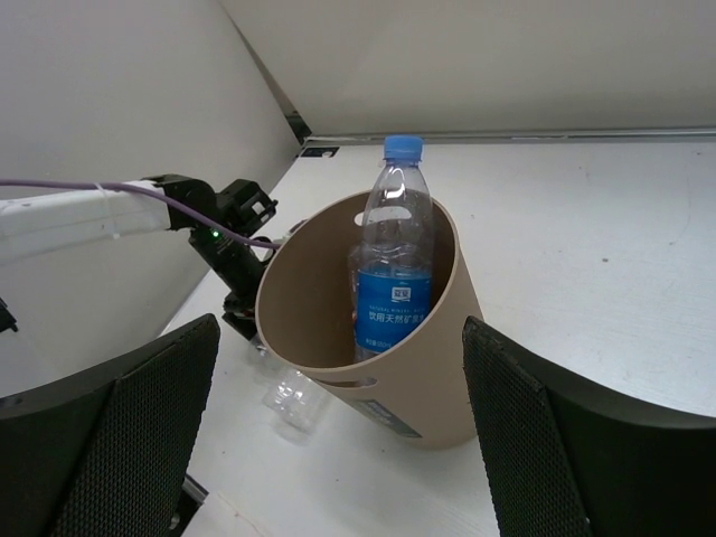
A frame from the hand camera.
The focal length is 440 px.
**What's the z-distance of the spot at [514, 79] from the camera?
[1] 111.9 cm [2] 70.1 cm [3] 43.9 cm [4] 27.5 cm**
[2]

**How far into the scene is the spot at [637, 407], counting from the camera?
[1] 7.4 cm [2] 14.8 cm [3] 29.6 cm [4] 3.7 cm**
[1]

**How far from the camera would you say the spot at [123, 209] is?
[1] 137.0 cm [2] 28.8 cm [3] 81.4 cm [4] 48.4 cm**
[4]

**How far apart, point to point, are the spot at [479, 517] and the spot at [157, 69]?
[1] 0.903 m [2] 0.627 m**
[1]

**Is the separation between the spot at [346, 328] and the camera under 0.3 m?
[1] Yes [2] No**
[2]

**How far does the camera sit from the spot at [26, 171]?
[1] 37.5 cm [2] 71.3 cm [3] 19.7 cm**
[2]

